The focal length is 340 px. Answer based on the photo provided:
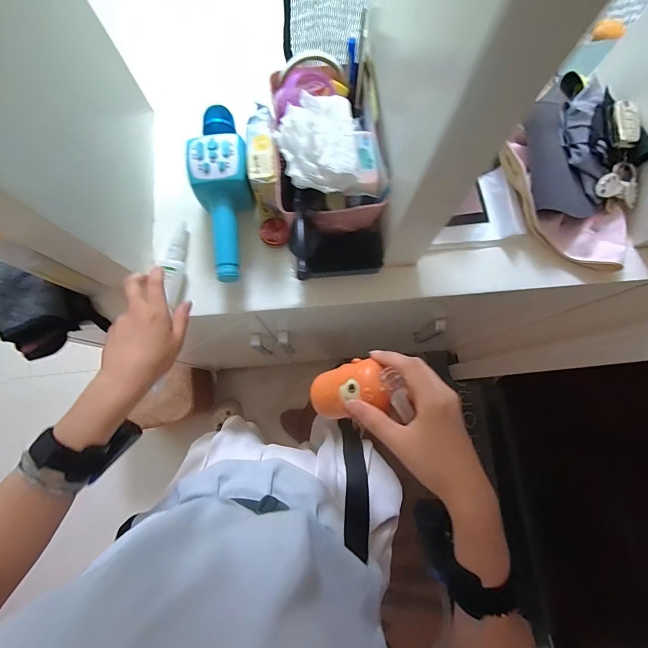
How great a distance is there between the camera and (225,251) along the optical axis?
0.426 m

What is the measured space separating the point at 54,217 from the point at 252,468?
0.424 m

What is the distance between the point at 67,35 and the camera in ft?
1.219

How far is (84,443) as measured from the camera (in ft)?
1.056

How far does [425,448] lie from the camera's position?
27.4 cm

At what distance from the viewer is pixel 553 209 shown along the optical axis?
46.8 cm

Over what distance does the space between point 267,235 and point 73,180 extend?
275 millimetres

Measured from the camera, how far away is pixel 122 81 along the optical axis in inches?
18.19

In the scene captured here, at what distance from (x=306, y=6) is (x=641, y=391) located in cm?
164.9

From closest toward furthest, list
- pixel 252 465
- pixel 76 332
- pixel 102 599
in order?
pixel 102 599 → pixel 252 465 → pixel 76 332

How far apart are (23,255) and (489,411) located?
151.0 centimetres

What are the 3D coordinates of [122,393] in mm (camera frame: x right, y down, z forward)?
(-199, 69, 340)

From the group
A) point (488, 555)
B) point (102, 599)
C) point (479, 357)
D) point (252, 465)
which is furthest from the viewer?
point (479, 357)

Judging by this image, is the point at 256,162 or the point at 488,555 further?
the point at 256,162

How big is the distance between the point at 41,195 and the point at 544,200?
2.172 feet

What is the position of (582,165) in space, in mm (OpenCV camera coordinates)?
(343, -210, 448)

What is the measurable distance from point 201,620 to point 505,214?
537mm

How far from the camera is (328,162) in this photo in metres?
0.365

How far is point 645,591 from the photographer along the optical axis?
908 mm

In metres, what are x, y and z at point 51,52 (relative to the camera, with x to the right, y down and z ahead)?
(-0.296, -0.296, 0.365)

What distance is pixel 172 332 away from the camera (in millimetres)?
382

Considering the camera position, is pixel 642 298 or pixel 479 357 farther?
pixel 479 357

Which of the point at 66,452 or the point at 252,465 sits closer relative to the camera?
the point at 66,452
